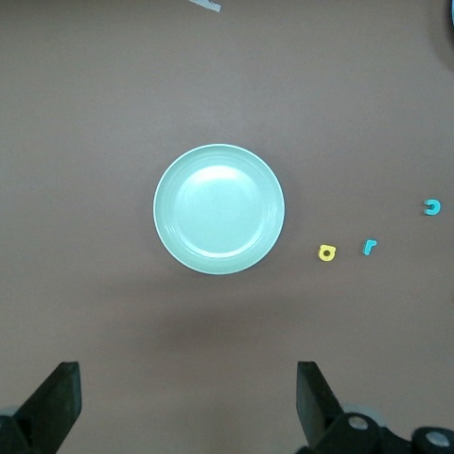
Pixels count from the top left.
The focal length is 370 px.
- offset from gripper axis to the green plate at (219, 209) (cm; count right and up as positive): (2.0, 6.0)
- distance camera to the green plate (cm): 57.0
